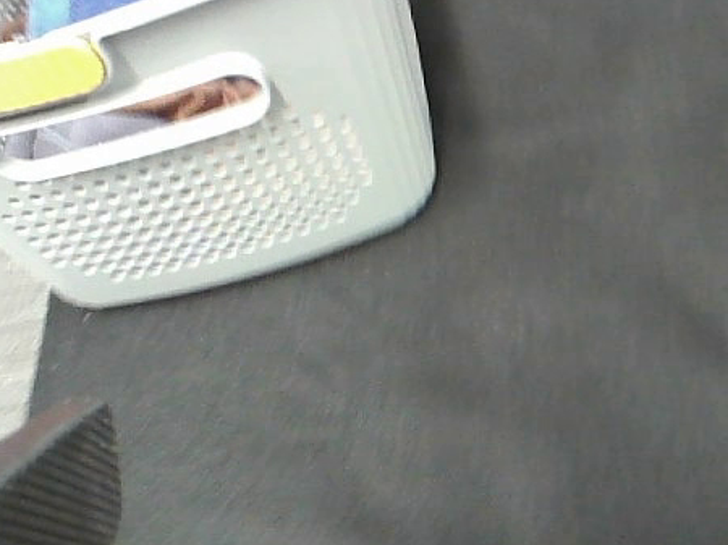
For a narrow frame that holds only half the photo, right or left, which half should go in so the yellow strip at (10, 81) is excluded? right
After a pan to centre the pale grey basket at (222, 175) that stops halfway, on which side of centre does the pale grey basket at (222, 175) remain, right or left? left
